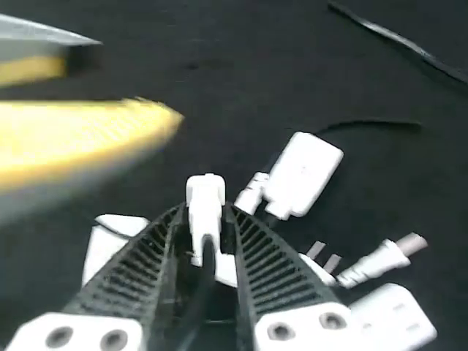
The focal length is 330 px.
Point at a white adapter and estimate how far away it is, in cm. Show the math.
Pixel: (306, 164)
Opposite edges: (274, 215), (321, 139)
Apparent size = √((321 − 274)² + (215 − 139)²) = 89 px
Physical size ≈ 5.8 cm
Depth = focal length × physical size / apparent size = 330 × 5.8 / 89 = 21.5 cm
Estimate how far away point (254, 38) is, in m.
0.271
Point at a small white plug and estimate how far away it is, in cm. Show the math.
Pixel: (390, 256)
Opposite edges: (337, 275), (425, 241)
Apparent size = √((425 − 337)² + (275 − 241)²) = 94 px
Physical size ≈ 5.4 cm
Depth = focal length × physical size / apparent size = 330 × 5.4 / 94 = 19.0 cm
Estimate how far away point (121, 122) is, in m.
0.108
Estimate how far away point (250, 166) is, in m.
0.234
